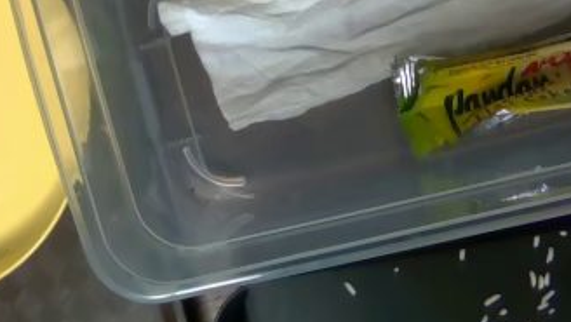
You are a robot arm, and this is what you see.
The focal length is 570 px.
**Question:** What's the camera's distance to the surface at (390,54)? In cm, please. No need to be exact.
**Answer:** about 24 cm

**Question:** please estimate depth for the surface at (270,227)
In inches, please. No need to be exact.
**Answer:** about 10 in

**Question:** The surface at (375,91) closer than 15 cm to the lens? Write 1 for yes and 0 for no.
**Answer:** 0

